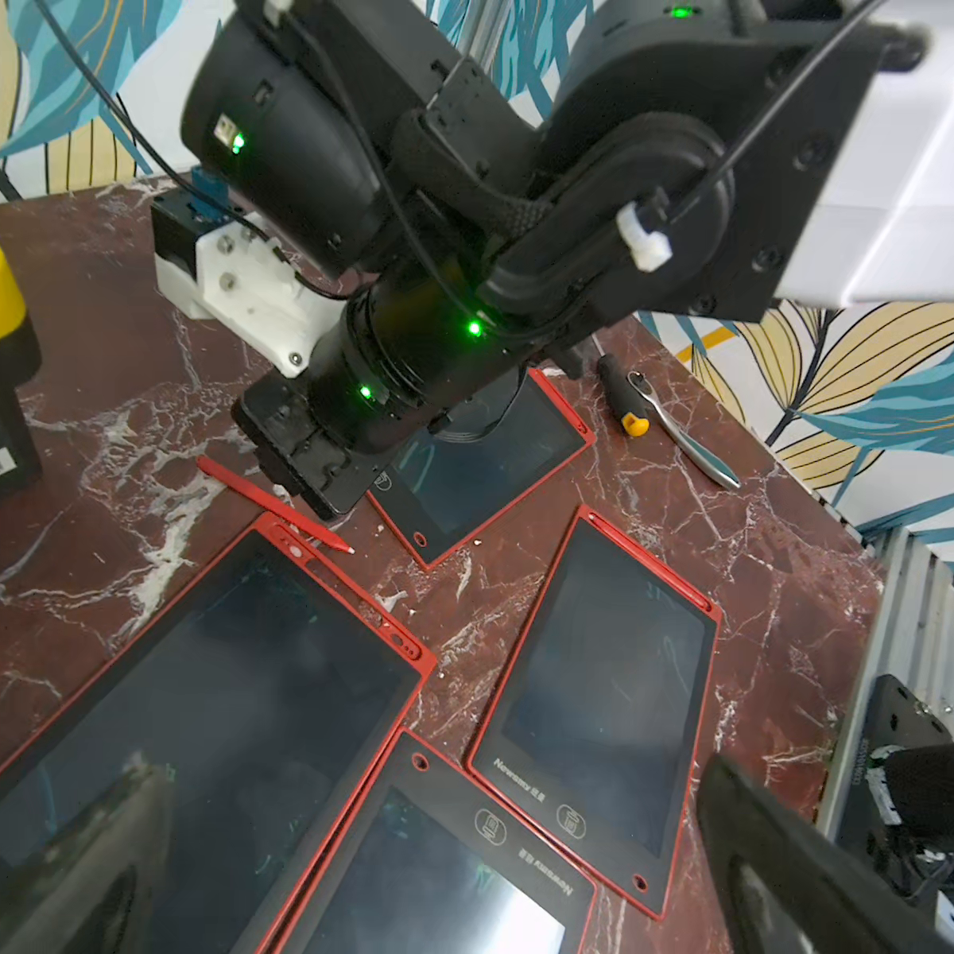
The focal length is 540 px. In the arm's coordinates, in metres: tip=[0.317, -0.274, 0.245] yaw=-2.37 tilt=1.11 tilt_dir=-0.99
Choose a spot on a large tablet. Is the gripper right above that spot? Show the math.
Large tablet: pixel (589, 730)
Going straight down, the gripper lands at: (272, 836)
Gap right in the image ≈ 0.197 m
Gap up in the image ≈ 0.057 m
Image right, in the arm's axes = (cos(yaw), sin(yaw)) = (cos(-2.37), sin(-2.37)) = (-0.717, -0.697)
Image up, in the arm's axes = (-sin(yaw), cos(yaw)) = (0.697, -0.717)
Move = gap right × image right + gap up × image up = 0.197 × (-0.717, -0.697) + 0.057 × (0.697, -0.717) = (-0.102, -0.178) m
Target = tip + move = (0.317, -0.274) + (-0.102, -0.178) = (0.215, -0.452) m
Length of the move = √((-0.102)² + (-0.178)²) = 0.205 m
Lined up (within 0.02 m)? 0.205 ≥ 0.02, so no
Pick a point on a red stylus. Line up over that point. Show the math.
Red stylus: pixel (213, 468)
Going straight down, the gripper lands at: (272, 836)
Gap right in the image ≈ -0.069 m
Gap up in the image ≈ 0.191 m
Image right, in the arm's axes = (cos(yaw), sin(yaw)) = (cos(-2.37), sin(-2.37)) = (-0.717, -0.697)
Image up, in the arm's axes = (-sin(yaw), cos(yaw)) = (0.697, -0.717)
Move = gap right × image right + gap up × image up = -0.069 × (-0.717, -0.697) + 0.191 × (0.697, -0.717) = (0.183, -0.089) m
Target = tip + move = (0.317, -0.274) + (0.183, -0.089) = (0.500, -0.363) m
Length of the move = √(0.183² + (-0.089)²) = 0.203 m
Lined up already (within 0.02 m)? 0.203 ≥ 0.02, so no
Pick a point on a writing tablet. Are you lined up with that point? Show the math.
Writing tablet: pixel (446, 488)
Going straight down, the gripper lands at: (272, 836)
Gap right in the image ≈ 0.095 m
Gap up in the image ≈ 0.211 m
Image right, in the arm's axes = (cos(yaw), sin(yaw)) = (cos(-2.37), sin(-2.37)) = (-0.717, -0.697)
Image up, in the arm's axes = (-sin(yaw), cos(yaw)) = (0.697, -0.717)
Move = gap right × image right + gap up × image up = 0.095 × (-0.717, -0.697) + 0.211 × (0.697, -0.717) = (0.079, -0.218) m
Target = tip + move = (0.317, -0.274) + (0.079, -0.218) = (0.396, -0.492) m
Length of the move = √(0.079² + (-0.218)²) = 0.232 m
Lined up (within 0.02 m)? 0.232 ≥ 0.02, so no
